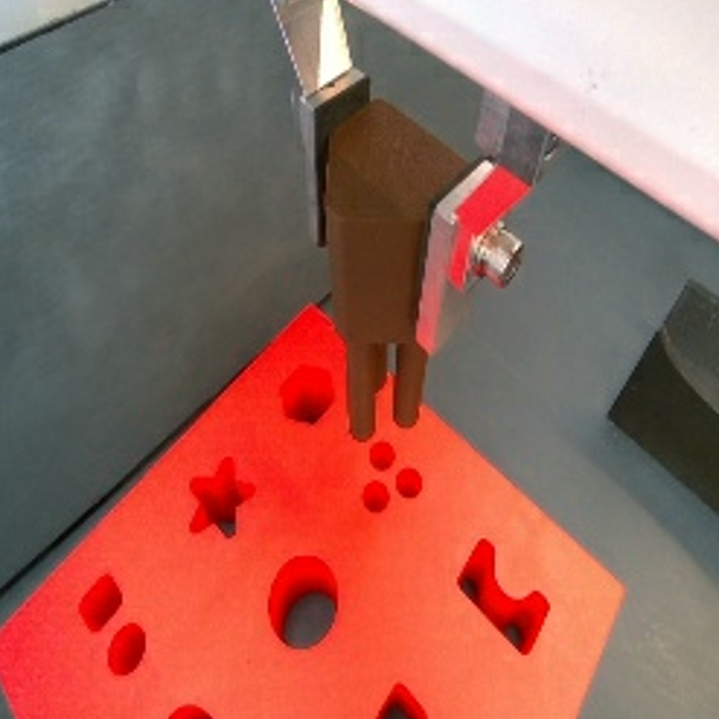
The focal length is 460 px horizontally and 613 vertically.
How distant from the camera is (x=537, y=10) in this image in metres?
0.072

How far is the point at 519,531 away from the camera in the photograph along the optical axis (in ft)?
0.815

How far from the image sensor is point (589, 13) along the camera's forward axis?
2.69 inches

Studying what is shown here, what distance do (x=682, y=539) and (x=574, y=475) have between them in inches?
2.76

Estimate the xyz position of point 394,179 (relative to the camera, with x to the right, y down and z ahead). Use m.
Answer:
(0.009, -0.037, 0.123)

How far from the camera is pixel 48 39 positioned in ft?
0.931

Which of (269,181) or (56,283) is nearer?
(56,283)

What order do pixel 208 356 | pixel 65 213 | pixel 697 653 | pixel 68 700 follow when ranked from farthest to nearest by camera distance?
pixel 208 356 > pixel 65 213 > pixel 697 653 > pixel 68 700

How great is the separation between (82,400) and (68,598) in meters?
0.105

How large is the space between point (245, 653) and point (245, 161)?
0.850 ft

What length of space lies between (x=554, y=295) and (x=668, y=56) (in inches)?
14.04

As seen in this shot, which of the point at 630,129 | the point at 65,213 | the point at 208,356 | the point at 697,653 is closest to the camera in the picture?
the point at 630,129

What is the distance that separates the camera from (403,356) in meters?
0.168

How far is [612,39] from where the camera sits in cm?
6.7

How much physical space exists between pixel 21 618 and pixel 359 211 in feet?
0.795

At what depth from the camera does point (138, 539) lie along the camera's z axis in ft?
0.812

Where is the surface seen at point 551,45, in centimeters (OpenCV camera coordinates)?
(3.0, -3.7, 7.1)

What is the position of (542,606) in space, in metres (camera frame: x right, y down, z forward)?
(0.095, 0.096, 0.235)

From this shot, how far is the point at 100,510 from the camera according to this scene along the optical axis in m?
0.308

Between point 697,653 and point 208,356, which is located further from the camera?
point 208,356

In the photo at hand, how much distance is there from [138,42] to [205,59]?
0.045m

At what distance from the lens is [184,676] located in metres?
0.216

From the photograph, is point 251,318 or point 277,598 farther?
point 251,318
